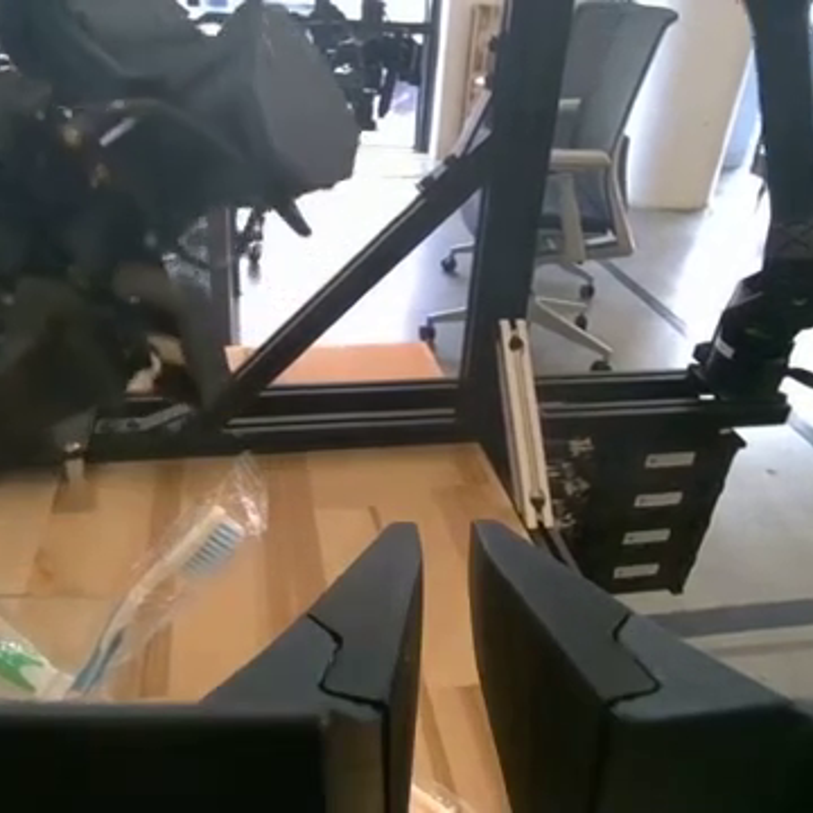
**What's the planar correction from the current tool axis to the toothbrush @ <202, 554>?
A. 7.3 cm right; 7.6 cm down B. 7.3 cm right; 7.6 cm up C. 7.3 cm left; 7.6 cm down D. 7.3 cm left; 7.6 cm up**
C

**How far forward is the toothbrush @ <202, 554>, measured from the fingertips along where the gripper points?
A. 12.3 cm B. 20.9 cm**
A

